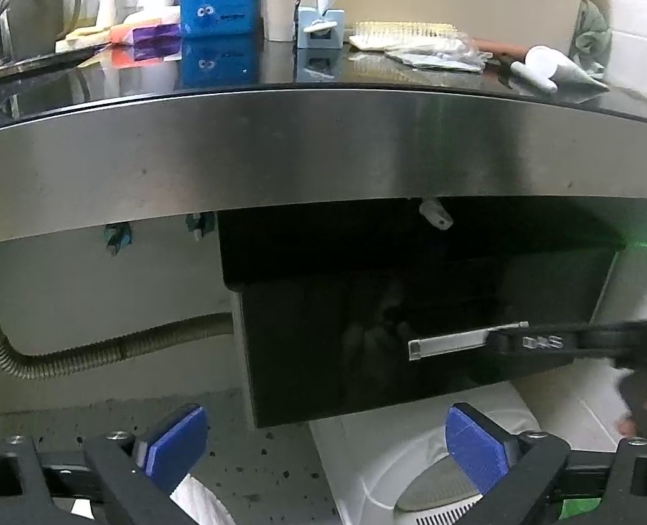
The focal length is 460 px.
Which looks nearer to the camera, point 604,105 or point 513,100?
point 513,100

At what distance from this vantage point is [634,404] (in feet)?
0.703

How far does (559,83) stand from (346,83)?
0.726ft

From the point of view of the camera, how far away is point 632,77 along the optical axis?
0.450m

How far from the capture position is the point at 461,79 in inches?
11.59

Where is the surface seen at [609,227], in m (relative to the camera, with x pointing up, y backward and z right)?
(0.053, -0.526, 0.374)

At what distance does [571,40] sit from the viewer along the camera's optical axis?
48.1 centimetres

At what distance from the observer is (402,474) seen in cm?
59.5

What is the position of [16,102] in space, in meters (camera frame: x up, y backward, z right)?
(0.111, -0.247, -0.203)

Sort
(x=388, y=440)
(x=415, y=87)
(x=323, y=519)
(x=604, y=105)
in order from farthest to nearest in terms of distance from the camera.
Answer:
(x=323, y=519)
(x=388, y=440)
(x=604, y=105)
(x=415, y=87)

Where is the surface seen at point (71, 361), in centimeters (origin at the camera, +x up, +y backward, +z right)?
(-14.3, -62.0, -38.2)

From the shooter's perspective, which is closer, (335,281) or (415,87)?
(415,87)

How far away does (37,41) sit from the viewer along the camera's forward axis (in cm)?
52.3

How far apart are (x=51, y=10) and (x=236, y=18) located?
0.303 meters

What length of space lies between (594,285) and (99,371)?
0.978 meters

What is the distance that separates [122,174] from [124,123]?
0.096 feet

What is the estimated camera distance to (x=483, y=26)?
17.70 inches

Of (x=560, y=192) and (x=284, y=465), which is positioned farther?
(x=284, y=465)

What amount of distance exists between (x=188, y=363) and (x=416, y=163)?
848mm

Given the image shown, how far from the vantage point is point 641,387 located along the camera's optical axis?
20.9 cm

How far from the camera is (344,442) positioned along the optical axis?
678 millimetres

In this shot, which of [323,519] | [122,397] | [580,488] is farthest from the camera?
[122,397]

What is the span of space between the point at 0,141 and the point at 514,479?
0.270 m
